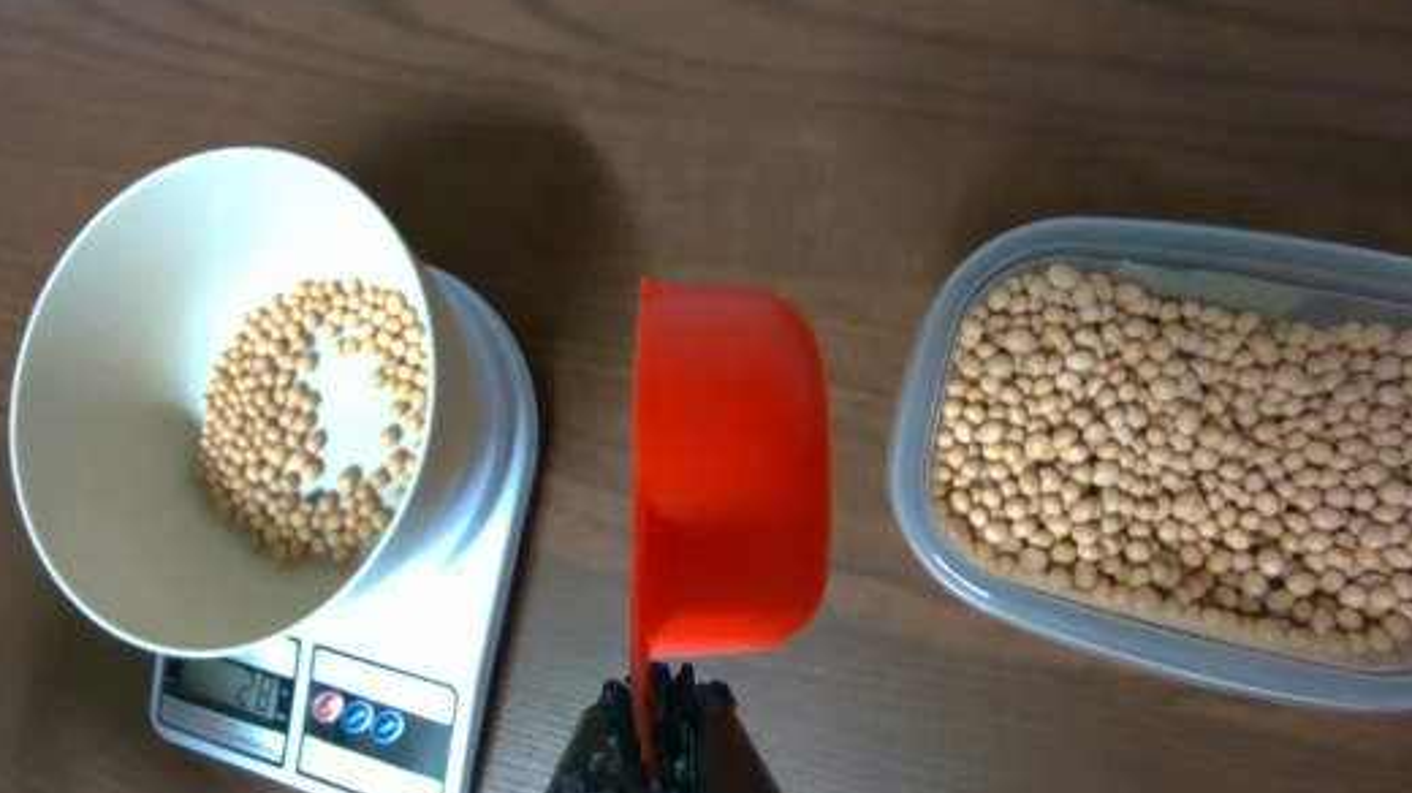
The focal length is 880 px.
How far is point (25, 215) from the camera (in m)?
0.456
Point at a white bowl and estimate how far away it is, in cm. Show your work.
Pixel: (240, 224)
Opposite edges: (93, 220), (356, 586)
Span in the image = √((356 − 93)² + (586 − 220)²) = 451 px
Physical span ≈ 15.9 cm
Distance = focal length × physical span ÷ span in the image = 880 × 15.9 ÷ 451 = 31.0 cm
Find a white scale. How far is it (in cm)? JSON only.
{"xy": [343, 710], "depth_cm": 35.5}
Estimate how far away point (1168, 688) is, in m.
0.294
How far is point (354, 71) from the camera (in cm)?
40.8
